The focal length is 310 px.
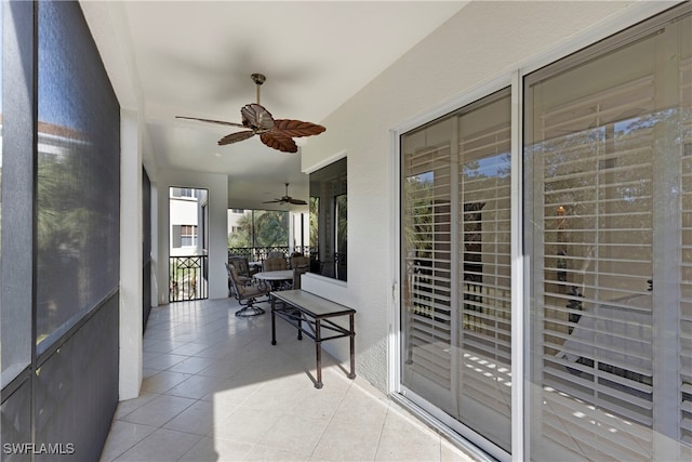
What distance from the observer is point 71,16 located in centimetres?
144

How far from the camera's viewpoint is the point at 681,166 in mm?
1130

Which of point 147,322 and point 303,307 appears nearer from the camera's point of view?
point 303,307

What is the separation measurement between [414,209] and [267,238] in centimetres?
1300

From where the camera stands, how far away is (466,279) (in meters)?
1.99

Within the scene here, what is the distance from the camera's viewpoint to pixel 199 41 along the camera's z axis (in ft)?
7.31

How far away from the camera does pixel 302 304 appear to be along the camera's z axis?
3.25 metres

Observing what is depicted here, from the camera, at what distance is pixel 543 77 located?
1580 mm

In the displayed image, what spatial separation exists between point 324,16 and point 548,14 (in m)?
1.24

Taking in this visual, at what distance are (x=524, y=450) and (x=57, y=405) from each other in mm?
2109

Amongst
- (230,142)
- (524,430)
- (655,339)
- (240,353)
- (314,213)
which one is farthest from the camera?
(314,213)

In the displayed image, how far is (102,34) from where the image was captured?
5.78 ft

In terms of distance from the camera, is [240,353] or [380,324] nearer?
[380,324]

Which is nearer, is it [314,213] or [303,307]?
[303,307]

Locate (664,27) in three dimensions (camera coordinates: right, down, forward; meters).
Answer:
(1.20, -0.76, 1.18)

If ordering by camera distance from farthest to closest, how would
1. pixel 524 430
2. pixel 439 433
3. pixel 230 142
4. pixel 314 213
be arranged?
pixel 314 213
pixel 230 142
pixel 439 433
pixel 524 430

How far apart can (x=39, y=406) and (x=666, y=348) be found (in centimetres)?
219

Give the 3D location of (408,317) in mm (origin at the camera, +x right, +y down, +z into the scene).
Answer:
(496, 691, 2512)

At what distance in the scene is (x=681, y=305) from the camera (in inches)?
44.4

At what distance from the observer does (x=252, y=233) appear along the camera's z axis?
1438 cm

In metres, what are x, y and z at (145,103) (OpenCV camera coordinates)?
(-2.05, -1.31, 3.22)

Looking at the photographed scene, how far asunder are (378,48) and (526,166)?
1.40 metres

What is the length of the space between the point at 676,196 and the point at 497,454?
1.59 meters
